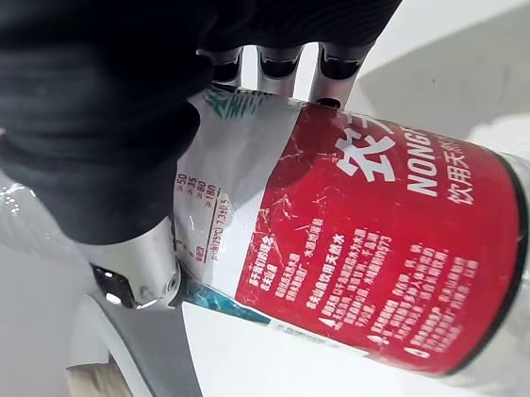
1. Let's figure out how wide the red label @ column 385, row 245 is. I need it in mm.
It measures about 68 mm.
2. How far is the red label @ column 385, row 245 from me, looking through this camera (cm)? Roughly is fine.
It's roughly 8 cm from the lens.
